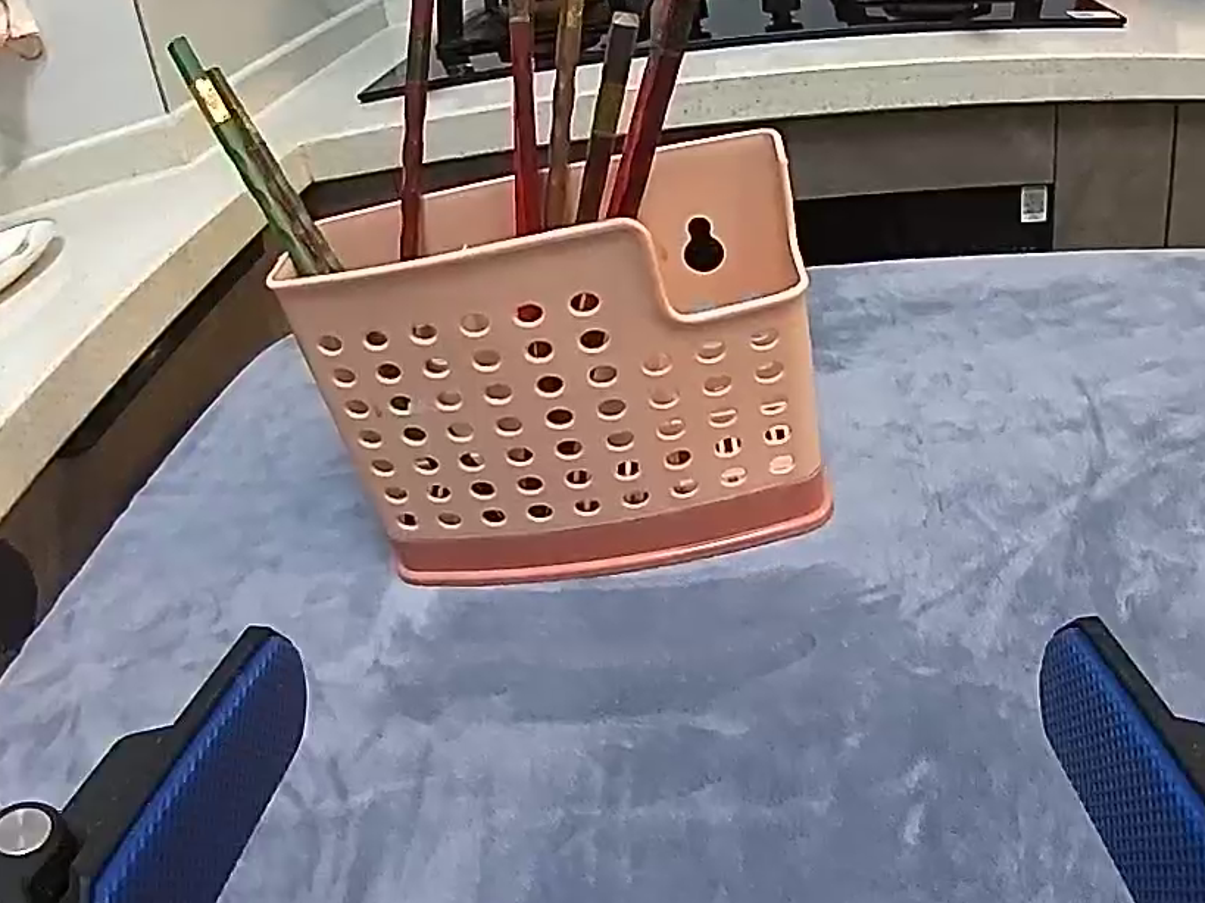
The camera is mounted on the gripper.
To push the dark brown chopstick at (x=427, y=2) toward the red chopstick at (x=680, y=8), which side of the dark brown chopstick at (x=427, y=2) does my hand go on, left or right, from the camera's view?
Left

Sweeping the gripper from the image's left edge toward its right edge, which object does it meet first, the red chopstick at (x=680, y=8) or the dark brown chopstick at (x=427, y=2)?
The dark brown chopstick

